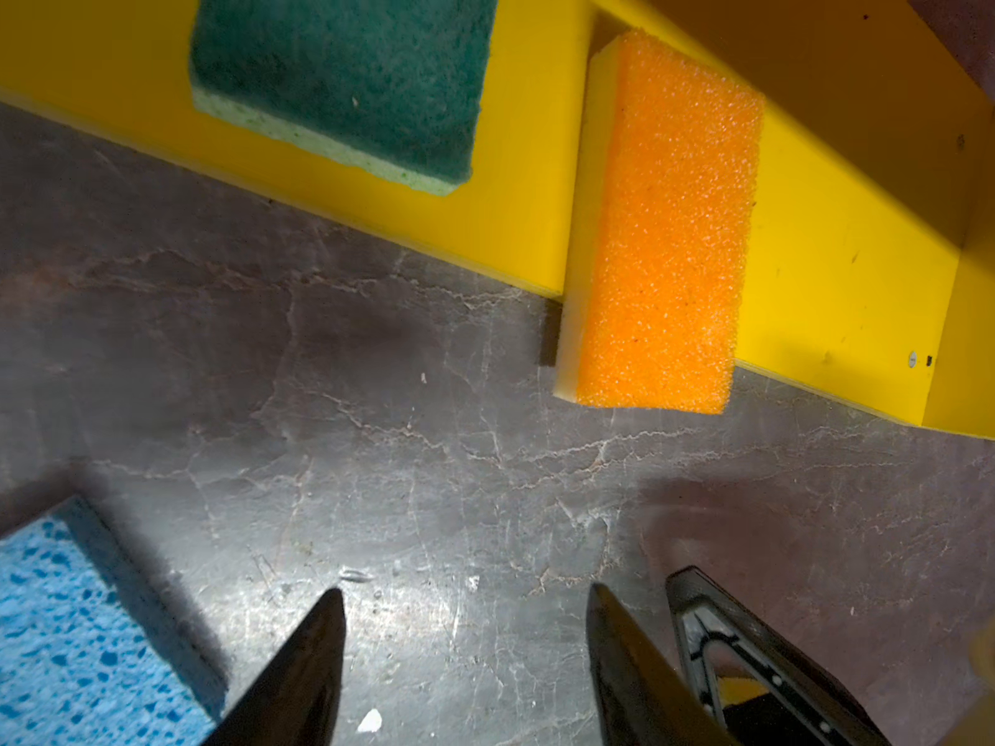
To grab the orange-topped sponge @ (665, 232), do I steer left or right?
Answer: right
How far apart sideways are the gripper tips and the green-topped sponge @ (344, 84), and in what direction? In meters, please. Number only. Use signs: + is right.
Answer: -0.029
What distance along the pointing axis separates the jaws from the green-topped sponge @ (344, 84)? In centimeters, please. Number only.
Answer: 6.4
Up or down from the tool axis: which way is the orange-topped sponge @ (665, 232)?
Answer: up
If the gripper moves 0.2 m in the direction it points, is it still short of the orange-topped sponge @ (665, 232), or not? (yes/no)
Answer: no
